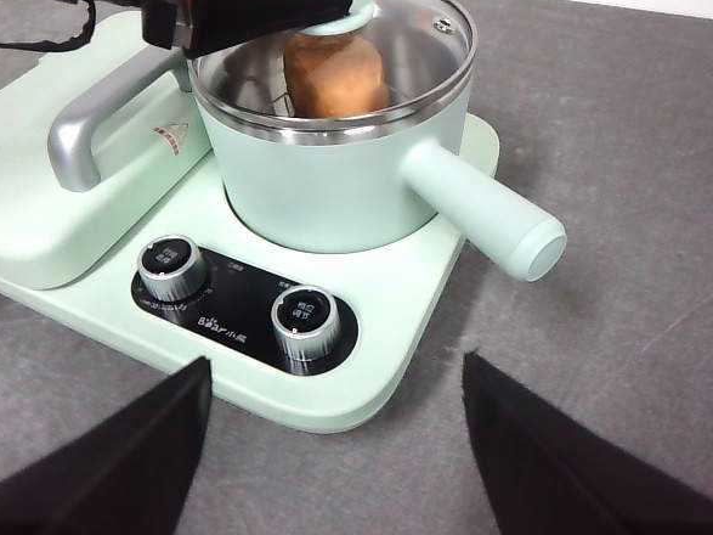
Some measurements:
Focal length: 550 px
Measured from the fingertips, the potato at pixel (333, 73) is 213 mm away.
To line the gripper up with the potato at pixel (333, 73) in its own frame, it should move 1 mm left and 49 mm up.
